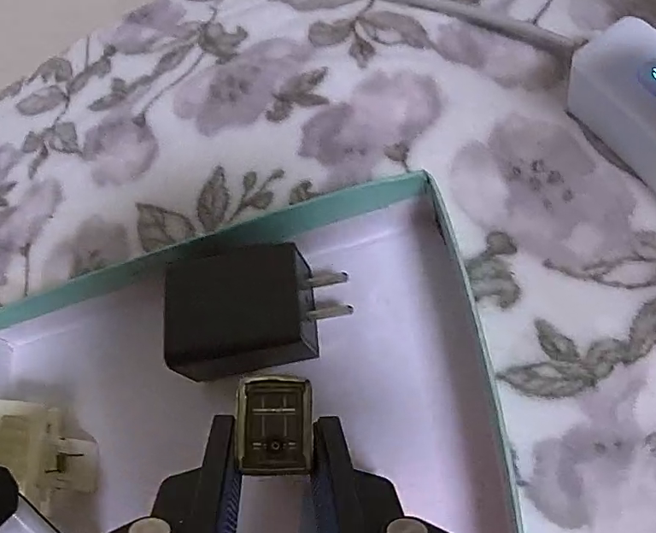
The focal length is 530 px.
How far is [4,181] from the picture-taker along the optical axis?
306mm

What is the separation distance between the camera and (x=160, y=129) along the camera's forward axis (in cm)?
27.3

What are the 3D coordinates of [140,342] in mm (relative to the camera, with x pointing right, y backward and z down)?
(-82, -219, 33)

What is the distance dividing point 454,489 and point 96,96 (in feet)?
1.00

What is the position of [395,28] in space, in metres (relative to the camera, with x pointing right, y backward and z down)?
(0.037, -0.249, -0.122)

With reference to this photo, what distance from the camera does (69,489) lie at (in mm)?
201

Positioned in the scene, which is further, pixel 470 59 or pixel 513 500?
pixel 470 59

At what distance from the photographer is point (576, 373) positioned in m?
0.17

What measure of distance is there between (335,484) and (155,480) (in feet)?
0.42

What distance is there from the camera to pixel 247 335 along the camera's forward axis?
0.18 m

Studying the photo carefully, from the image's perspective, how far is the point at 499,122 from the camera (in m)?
0.21

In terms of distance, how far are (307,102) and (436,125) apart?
0.212 feet

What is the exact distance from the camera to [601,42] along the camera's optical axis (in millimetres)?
181

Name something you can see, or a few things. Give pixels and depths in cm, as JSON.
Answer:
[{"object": "gold patterned lighter", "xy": [273, 425], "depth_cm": 11.7}]

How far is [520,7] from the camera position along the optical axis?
9.28 inches

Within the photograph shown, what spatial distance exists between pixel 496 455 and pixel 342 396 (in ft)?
0.19

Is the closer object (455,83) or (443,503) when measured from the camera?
(443,503)
